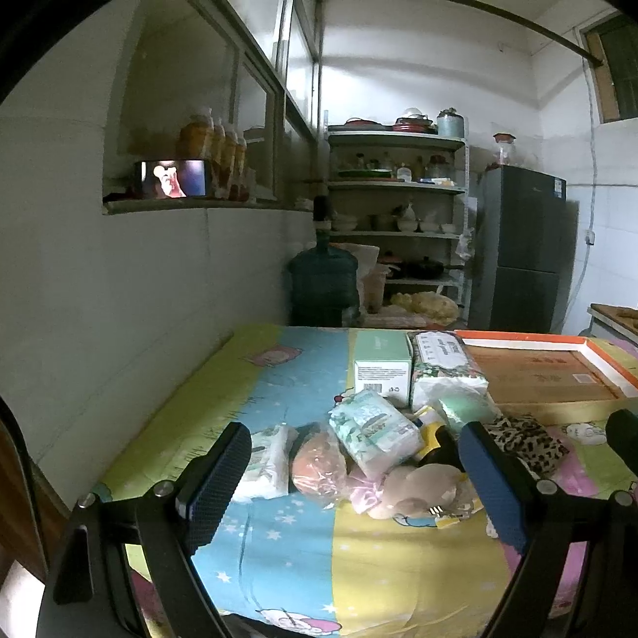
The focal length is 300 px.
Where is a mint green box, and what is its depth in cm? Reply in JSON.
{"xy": [382, 353], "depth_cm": 35.2}
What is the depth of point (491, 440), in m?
0.10
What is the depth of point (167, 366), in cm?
37.4
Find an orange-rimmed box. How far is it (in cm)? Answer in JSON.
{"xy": [562, 380], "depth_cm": 39.9}
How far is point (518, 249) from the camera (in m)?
1.82
